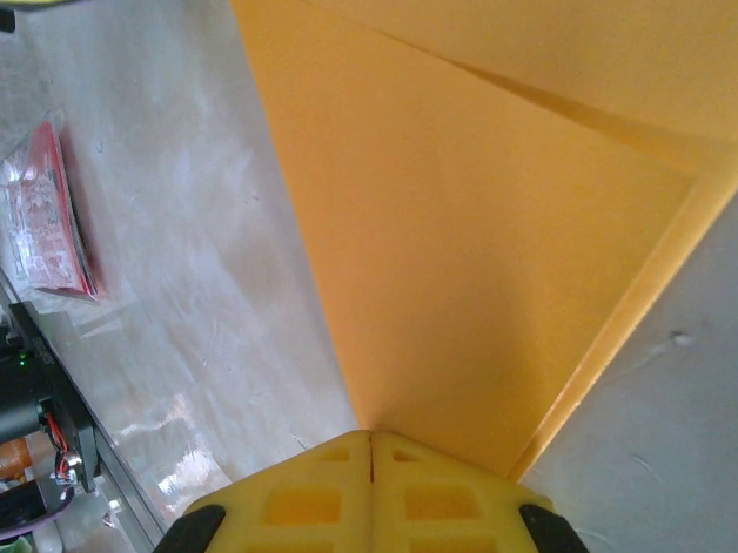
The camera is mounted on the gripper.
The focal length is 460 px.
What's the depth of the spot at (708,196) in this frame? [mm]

Close to 47mm.

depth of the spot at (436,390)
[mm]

Roughly 78mm.

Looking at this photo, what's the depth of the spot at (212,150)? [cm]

Maybe 11.6cm.

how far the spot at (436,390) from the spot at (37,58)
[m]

Looks like 0.239m.

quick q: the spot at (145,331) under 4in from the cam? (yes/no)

no

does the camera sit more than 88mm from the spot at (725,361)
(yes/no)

no

